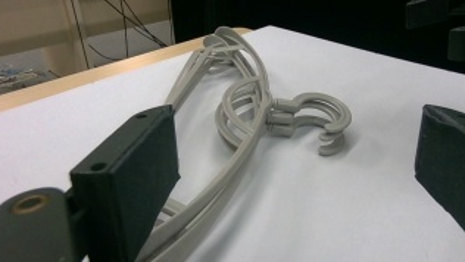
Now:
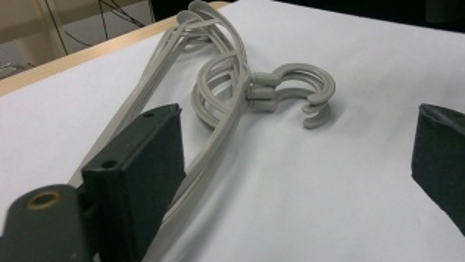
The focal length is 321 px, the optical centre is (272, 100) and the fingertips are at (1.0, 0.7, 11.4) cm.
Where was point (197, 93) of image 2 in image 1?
[221, 112]
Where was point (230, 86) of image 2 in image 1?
[251, 108]
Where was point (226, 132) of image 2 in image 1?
[247, 153]
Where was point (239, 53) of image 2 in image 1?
[261, 79]
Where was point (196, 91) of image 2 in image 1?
[220, 111]
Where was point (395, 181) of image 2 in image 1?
[404, 212]
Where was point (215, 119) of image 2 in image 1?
[237, 139]
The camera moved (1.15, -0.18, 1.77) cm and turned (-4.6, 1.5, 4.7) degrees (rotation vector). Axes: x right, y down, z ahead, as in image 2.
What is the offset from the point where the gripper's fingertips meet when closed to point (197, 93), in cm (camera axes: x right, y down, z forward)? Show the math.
In image 1: (221, 112)
Lens distortion: small
With the camera's turn undone = (221, 112) rotated by (4.6, -1.5, -4.7) degrees = (212, 91)
Shift in x = 212 - 197 = 15 px
Pixels from centre = 212 - 272 = -60 px
Depth = (focal length * move right - pixels from centre * move ahead) / shift = (321 * 1.15 - (-60) * 1.77) / 15 = (369.15 - (-106.2)) / 15 = 475.35 / 15 = 31.7 cm
Right of the camera = (x - centre x) * depth / focal length = (197 - 272) * 31.7 / 321 = -7.4 cm
Down from the camera = (y - centre y) * depth / focal length = (93 - 100) * 31.7 / 321 = -0.7 cm
From the fingertips = (right, down, depth) - fingertips = (-7.4, -0.7, 31.7) - (1.0, 0.7, 11.4) = (-8.4, -1.4, 20.3) cm
Is that point where the fingertips would close? no
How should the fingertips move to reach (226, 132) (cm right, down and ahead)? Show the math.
In image 1: (247, 153)
Lens distortion: small
With the camera's turn undone = (247, 153) rotated by (4.6, -1.5, -4.7) degrees = (242, 129)
Shift in x = 242 - 226 = 16 px
Pixels from centre = 242 - 272 = -30 px
Depth = (focal length * move right - pixels from centre * move ahead) / shift = (321 * 1.15 - (-30) * 1.77) / 16 = (369.15 - (-53.1)) / 16 = 422.25 / 16 = 26.4 cm
Right of the camera = (x - centre x) * depth / focal length = (226 - 272) * 26.4 / 321 = -3.8 cm
Down from the camera = (y - centre y) * depth / focal length = (132 - 100) * 26.4 / 321 = 2.6 cm
From the fingertips = (right, down, depth) - fingertips = (-3.8, 2.6, 26.4) - (1.0, 0.7, 11.4) = (-4.8, 1.9, 15.0) cm
Is that point where the fingertips would close? no
